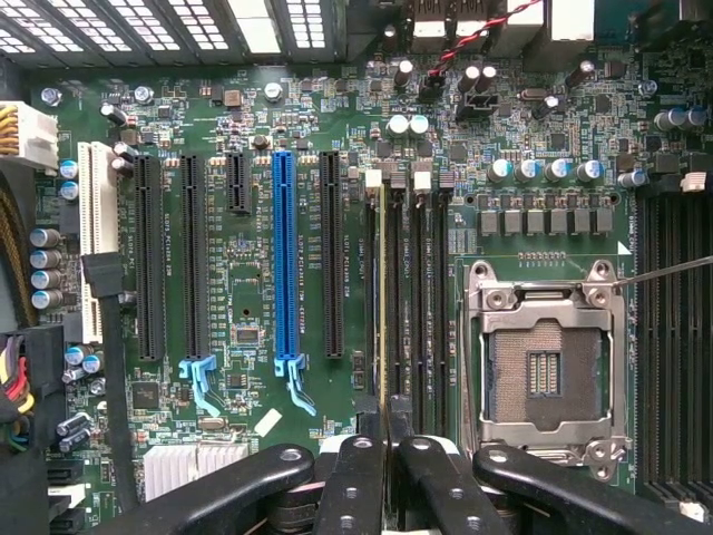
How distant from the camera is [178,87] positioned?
0.652 feet

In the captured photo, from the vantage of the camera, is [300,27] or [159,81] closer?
[300,27]

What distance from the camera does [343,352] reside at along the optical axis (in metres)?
0.196

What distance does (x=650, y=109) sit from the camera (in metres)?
0.201

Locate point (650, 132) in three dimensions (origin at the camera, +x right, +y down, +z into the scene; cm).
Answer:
(13.7, -6.5, 20.1)

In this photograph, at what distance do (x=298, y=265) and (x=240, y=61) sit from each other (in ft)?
0.315

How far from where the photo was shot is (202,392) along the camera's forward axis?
19.0 centimetres

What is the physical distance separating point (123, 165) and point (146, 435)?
0.122 m

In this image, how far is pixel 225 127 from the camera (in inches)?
7.85

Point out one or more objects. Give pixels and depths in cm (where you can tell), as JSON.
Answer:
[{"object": "empty silver CPU socket", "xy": [545, 362], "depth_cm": 19.9}, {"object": "ram", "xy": [383, 291]}]

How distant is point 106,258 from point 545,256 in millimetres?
192

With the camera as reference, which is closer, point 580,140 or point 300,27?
point 300,27

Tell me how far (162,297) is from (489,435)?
16.1 cm

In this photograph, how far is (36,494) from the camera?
0.565 ft

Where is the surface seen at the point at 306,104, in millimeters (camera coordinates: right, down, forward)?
(-22, -77, 200)

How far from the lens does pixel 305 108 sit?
7.86 inches

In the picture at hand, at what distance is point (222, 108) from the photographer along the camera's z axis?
19.9 centimetres
